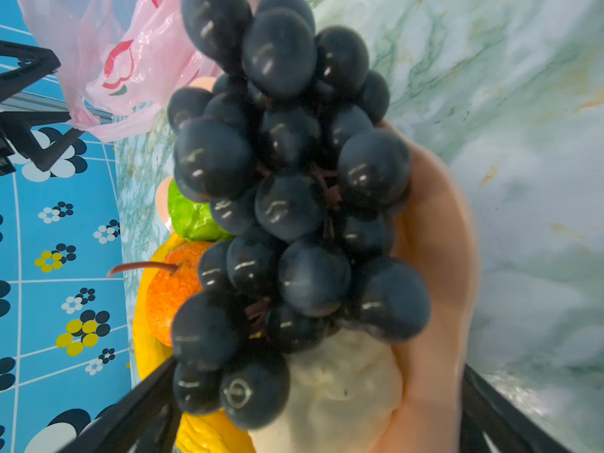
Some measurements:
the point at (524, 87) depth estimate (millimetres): 101
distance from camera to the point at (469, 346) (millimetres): 119
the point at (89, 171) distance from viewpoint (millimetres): 702
